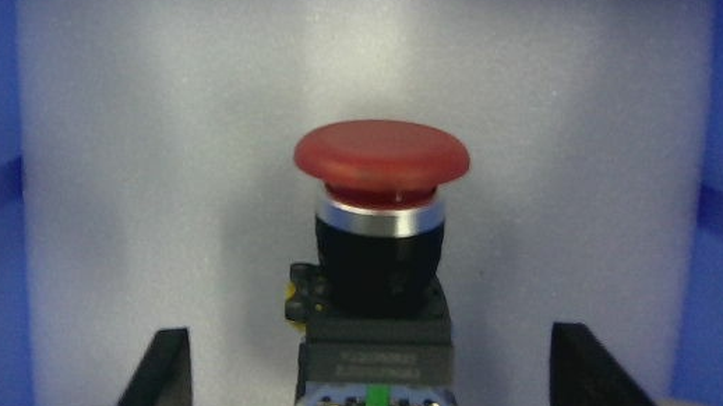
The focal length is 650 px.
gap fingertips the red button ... 0.05 meters
